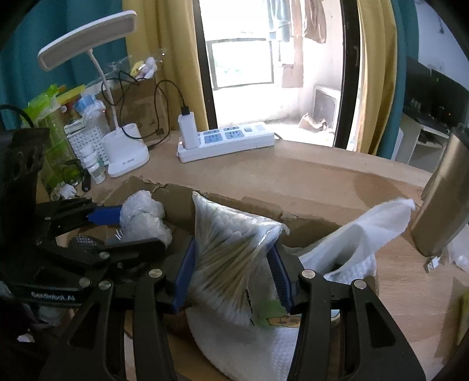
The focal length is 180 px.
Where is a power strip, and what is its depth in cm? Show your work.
Position in the image: (225, 140)
Opposite edges: (177, 150), (272, 131)
Span in the image = sqrt((272 - 177)^2 + (150 - 131)^2) = 97 px
True span ≈ 18.5 cm
Depth = focal length * true span / span in the image = 180 * 18.5 / 97 = 34.3 cm
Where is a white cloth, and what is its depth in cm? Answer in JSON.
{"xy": [367, 234], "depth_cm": 7.8}
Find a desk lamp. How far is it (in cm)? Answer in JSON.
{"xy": [127, 154], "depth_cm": 35.2}
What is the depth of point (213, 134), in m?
0.351
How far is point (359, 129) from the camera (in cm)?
63.6
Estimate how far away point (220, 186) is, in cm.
27.6
